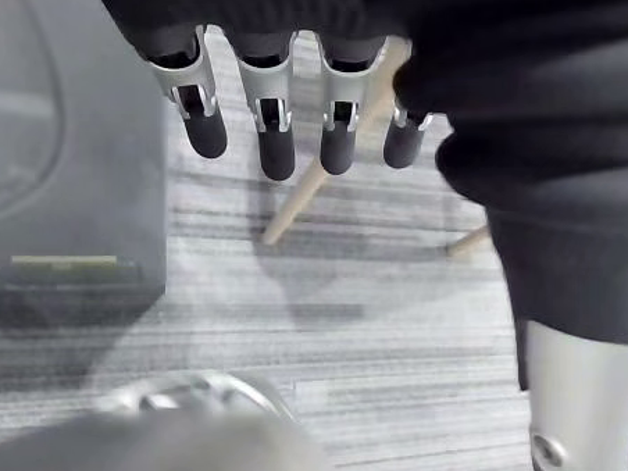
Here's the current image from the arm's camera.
- sensor-to-point at (13, 127) distance: 26 centimetres
- the point at (577, 460) depth: 8 centimetres
- distance camera to the point at (253, 18): 9 centimetres
- the point at (284, 264) depth value: 70 centimetres
